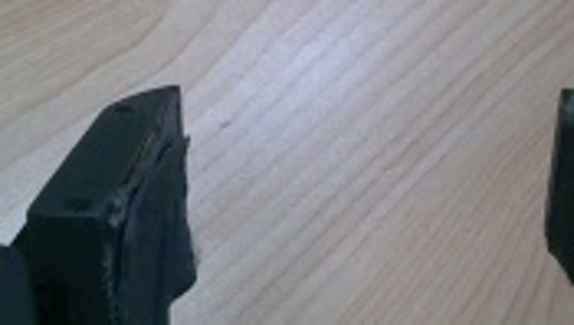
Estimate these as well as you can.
From the camera, how far is pixel (359, 280) in millimeters? Return JSON.
Answer:
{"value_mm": 170}
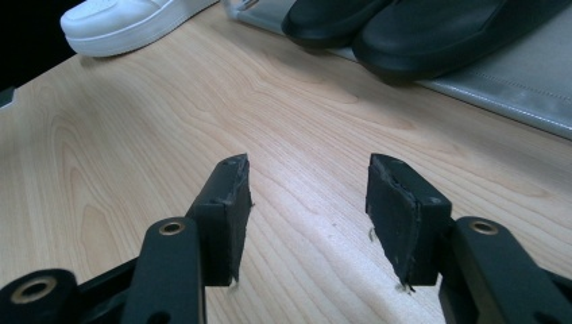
From the camera, how far is pixel (263, 278) in millimeters? Return JSON.
Answer:
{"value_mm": 172}
